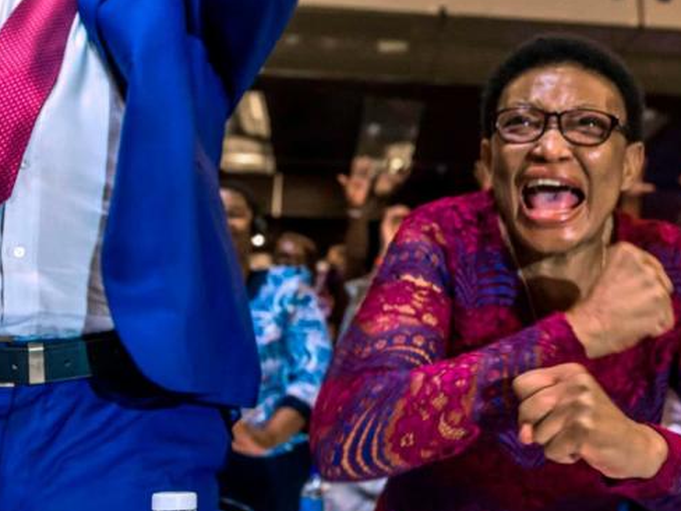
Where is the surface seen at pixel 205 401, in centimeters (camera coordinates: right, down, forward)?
(-16, 17, 139)

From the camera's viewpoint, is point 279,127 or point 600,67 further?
point 279,127

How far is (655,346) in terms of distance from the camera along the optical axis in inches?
62.7

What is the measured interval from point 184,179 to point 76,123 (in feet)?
0.66

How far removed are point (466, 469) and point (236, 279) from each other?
41 centimetres

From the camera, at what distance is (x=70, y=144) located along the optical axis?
59.3 inches

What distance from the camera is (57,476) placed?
4.44 ft

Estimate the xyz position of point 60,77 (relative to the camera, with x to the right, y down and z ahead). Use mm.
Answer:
(-371, -240, 1536)

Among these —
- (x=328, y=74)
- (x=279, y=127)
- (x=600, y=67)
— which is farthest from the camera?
(x=279, y=127)

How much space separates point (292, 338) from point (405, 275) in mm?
2185

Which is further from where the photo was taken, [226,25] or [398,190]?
[398,190]

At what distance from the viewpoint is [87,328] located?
144cm

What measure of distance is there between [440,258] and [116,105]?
1.63 feet

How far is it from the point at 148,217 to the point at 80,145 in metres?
0.18

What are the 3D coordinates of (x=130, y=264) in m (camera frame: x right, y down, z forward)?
(-0.25, 0.01, 1.38)

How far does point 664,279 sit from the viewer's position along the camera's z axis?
1.42 metres

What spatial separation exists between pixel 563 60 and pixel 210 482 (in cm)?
77

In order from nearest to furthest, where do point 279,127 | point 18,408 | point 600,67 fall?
point 18,408 < point 600,67 < point 279,127

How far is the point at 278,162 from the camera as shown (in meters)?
12.4

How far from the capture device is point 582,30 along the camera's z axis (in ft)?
24.0

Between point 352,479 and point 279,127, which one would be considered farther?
point 279,127

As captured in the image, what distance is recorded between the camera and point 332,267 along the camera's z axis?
23.7ft

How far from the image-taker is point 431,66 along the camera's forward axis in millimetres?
7796
